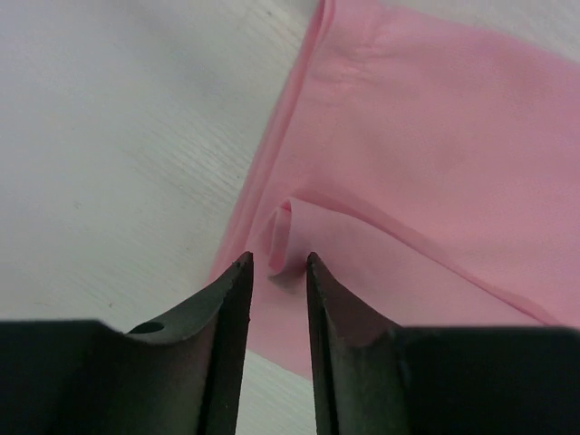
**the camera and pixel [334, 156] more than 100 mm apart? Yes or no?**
Yes.

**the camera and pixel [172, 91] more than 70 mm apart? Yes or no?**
Yes.

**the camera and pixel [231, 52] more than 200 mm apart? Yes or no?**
No.

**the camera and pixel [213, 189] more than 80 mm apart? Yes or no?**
Yes.

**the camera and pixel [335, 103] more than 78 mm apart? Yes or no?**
Yes.

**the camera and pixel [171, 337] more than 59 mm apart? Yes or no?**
No.

